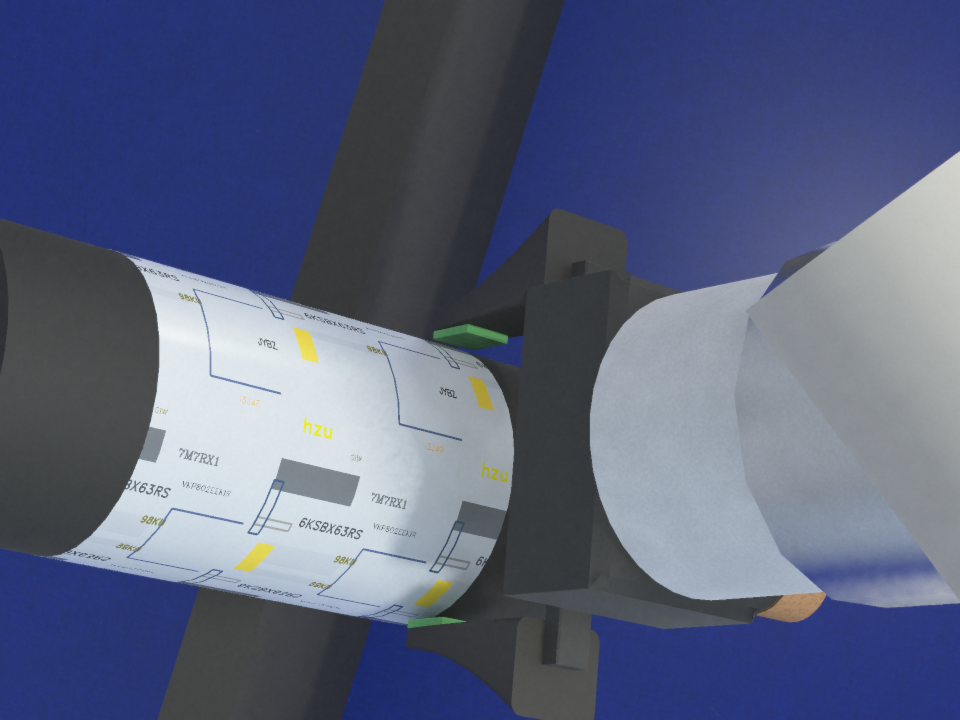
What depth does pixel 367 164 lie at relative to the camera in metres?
0.722

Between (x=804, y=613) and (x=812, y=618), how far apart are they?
103.8cm

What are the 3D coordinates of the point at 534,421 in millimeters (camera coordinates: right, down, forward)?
(13, 15, 580)

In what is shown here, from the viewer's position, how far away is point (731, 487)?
0.520 metres

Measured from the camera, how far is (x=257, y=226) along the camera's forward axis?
1.778 meters

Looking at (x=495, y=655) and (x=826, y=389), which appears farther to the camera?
(x=495, y=655)

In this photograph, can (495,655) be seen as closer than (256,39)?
Yes

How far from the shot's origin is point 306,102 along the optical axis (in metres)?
1.784

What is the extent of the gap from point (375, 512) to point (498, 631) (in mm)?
42

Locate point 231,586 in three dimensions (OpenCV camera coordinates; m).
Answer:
(-0.062, 0.056, 0.602)

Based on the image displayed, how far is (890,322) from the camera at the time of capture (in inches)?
17.72

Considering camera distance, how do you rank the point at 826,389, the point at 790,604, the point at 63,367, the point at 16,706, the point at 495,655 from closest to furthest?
1. the point at 826,389
2. the point at 63,367
3. the point at 495,655
4. the point at 790,604
5. the point at 16,706

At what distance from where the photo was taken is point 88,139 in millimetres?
1782

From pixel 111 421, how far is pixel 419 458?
0.089 metres

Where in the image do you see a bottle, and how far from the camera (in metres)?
(252, 442), 0.572 metres

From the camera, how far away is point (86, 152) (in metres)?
1.781

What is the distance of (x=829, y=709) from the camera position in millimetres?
1753

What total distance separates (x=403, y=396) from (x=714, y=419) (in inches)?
4.32
